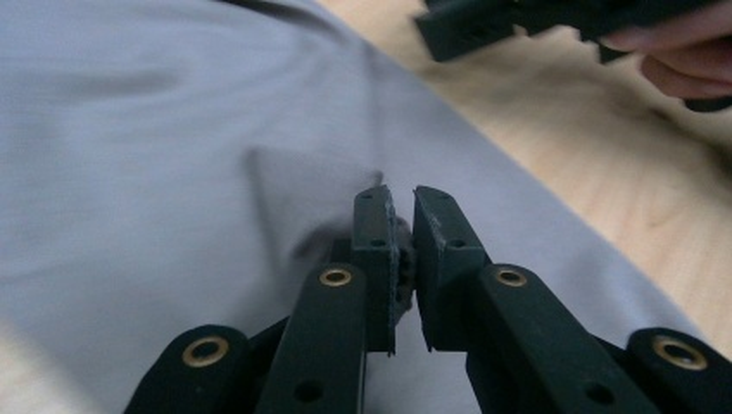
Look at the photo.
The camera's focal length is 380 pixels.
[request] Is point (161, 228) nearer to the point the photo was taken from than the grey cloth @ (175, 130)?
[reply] yes
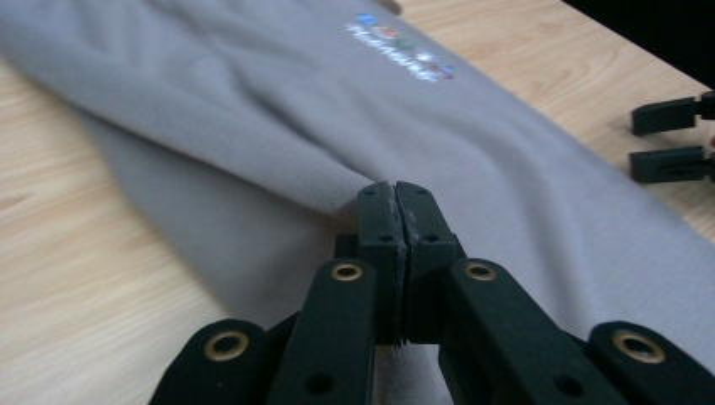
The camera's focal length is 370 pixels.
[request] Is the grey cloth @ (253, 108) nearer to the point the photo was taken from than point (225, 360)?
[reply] no
